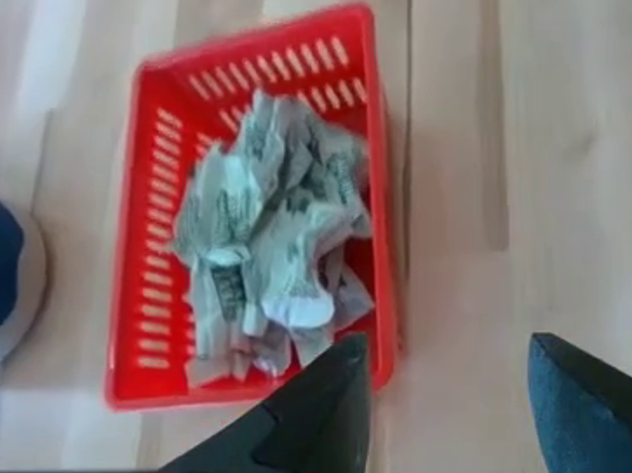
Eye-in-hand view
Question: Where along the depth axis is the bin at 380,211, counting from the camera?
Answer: around 0.195 metres

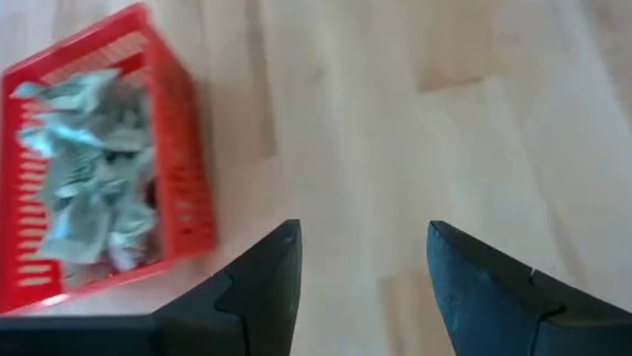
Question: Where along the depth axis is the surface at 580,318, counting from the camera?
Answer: around 0.056 metres

